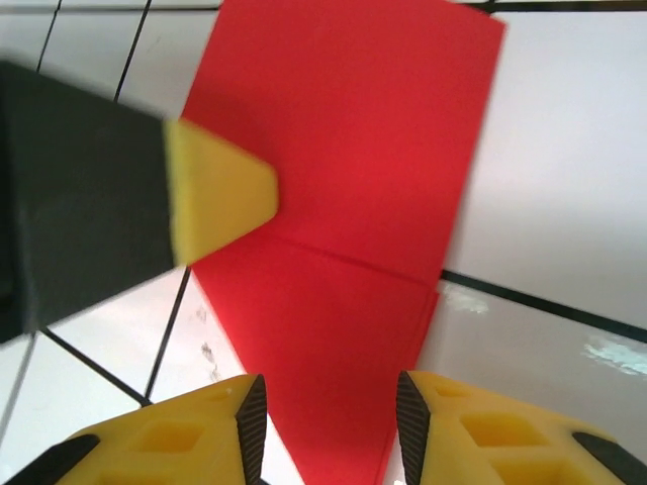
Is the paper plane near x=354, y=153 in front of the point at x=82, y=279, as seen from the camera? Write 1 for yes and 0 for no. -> 0
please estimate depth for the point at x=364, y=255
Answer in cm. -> Approx. 15.0 cm
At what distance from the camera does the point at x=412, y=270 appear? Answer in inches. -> Approx. 5.6 in
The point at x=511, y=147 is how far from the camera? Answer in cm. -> Approx. 13.5 cm
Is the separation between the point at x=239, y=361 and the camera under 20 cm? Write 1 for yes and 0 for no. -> 1
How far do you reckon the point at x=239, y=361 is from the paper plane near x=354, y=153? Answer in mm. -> Approx. 99 mm
